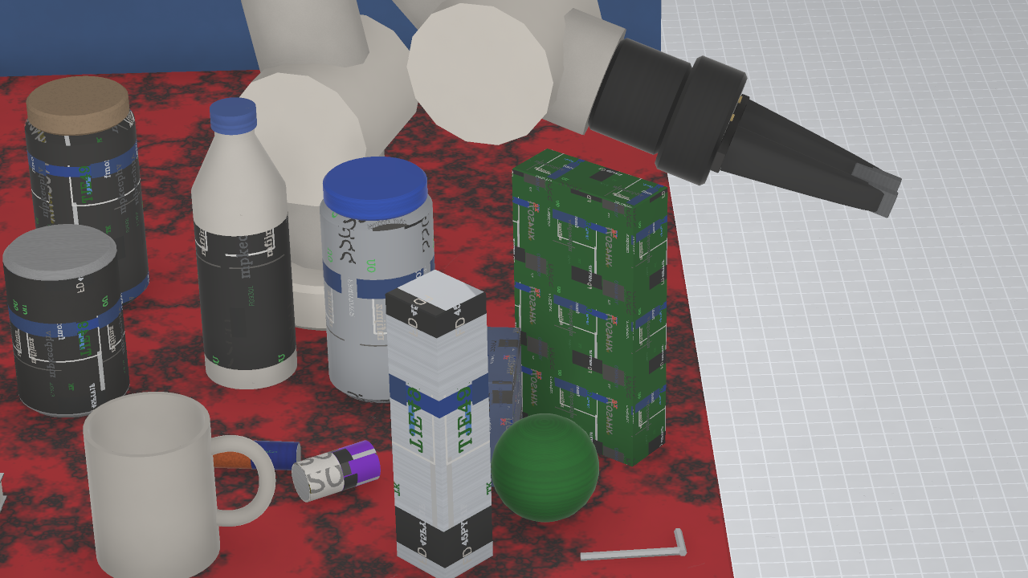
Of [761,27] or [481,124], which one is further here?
[761,27]

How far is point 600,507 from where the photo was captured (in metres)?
1.751

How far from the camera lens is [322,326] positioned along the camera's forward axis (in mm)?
1950

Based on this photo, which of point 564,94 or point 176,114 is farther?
point 176,114

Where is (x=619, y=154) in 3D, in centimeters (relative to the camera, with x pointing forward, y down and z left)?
(219.4, -10.5, -8.2)

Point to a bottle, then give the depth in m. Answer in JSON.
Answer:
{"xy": [243, 255], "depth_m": 1.838}

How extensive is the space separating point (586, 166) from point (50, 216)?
1.366ft

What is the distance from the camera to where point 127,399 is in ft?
5.589

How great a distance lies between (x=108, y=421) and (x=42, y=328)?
0.147m

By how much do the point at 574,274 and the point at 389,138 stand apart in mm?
237

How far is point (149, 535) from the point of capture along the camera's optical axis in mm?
1668

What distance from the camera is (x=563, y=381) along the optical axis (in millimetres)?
1800

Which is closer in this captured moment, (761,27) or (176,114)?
(176,114)

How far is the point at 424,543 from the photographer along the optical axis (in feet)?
5.516

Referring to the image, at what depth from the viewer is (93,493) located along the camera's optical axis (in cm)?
167.6

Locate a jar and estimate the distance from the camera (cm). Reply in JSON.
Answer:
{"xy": [370, 262], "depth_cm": 181.1}

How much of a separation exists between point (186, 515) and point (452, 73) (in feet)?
1.130

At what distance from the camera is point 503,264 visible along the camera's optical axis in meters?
2.037

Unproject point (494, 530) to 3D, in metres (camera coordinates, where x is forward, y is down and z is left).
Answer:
(1.731, 0.149, 0.012)
